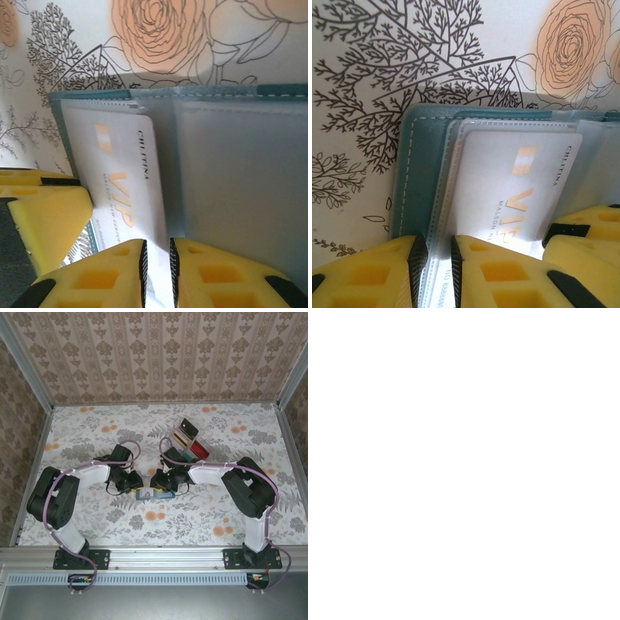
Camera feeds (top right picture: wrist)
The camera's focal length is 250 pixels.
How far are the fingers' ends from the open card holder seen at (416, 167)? Approximately 3.5 cm.
